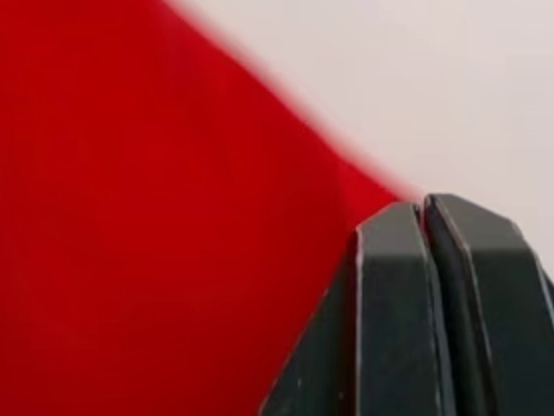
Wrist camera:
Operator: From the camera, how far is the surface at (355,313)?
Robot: 6.8 cm
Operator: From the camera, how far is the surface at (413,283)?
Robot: 7.0 cm
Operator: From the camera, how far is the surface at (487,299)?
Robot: 6.6 cm
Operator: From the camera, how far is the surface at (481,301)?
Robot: 6.6 cm
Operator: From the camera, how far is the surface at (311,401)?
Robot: 6.4 cm
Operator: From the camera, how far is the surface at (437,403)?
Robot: 5.9 cm
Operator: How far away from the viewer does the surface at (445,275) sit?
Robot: 7.4 cm
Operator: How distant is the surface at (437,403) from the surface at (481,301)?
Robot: 1.1 cm
